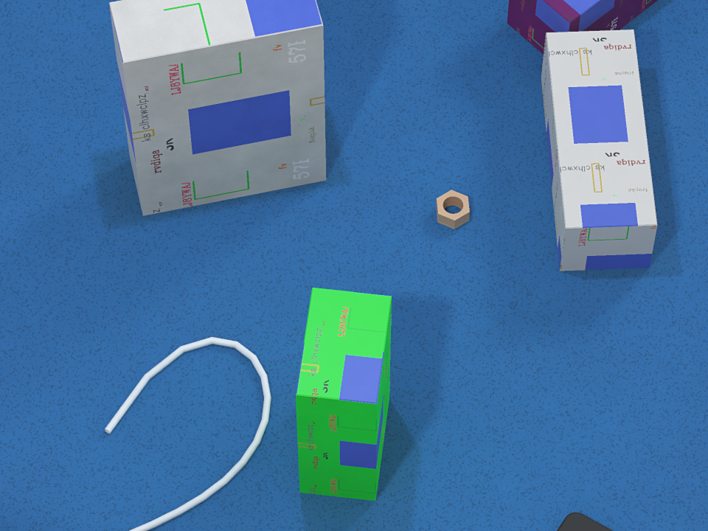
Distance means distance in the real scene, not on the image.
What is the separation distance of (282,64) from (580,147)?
0.259 m

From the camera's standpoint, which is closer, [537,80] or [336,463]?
[336,463]

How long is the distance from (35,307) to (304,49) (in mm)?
312

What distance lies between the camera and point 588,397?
2057 mm

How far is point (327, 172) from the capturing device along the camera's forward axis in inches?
85.24

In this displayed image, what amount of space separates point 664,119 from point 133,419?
20.30 inches

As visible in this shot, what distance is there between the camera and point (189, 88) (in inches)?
78.94

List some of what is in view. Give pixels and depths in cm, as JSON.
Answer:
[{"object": "box", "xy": [220, 97], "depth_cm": 202.5}]

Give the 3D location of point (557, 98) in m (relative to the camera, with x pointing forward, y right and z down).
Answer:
(2.122, 0.165, -0.135)

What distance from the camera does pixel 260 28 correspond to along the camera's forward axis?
1973mm

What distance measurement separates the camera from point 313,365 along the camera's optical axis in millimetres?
1889

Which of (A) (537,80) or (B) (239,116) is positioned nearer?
(B) (239,116)

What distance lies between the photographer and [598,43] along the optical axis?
2150 mm

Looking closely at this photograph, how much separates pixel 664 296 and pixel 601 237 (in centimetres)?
7.8

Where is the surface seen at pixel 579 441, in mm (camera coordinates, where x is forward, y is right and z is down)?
(2037, 175, 137)

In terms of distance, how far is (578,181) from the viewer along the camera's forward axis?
2.082m

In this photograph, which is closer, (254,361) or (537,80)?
(254,361)

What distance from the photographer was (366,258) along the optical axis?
2123 mm
